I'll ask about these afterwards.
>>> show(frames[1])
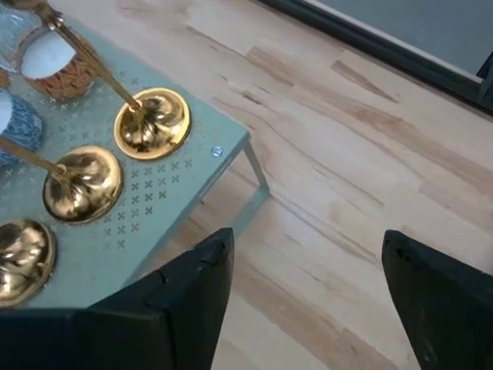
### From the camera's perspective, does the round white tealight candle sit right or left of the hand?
Left

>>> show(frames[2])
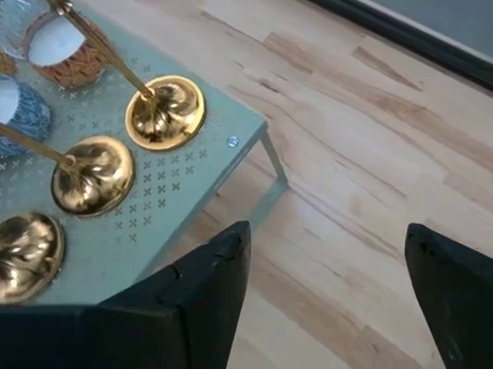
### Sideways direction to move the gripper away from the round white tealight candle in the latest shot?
Right

